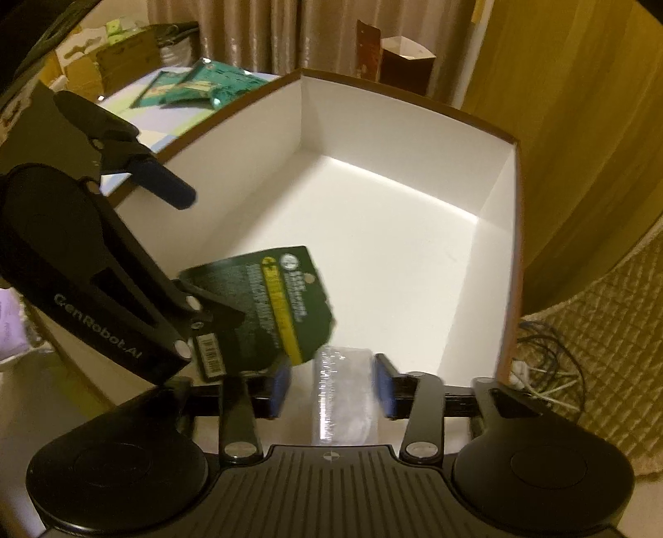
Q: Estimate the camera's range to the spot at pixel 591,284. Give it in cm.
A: It's roughly 49 cm from the lens.
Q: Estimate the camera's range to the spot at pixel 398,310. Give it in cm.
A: It's roughly 26 cm from the lens.
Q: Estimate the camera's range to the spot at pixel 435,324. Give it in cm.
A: It's roughly 26 cm from the lens.
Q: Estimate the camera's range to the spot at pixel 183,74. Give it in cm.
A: It's roughly 50 cm from the lens.
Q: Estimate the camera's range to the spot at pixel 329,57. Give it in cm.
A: It's roughly 117 cm from the lens.
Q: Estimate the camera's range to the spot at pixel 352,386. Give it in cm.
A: It's roughly 12 cm from the lens.
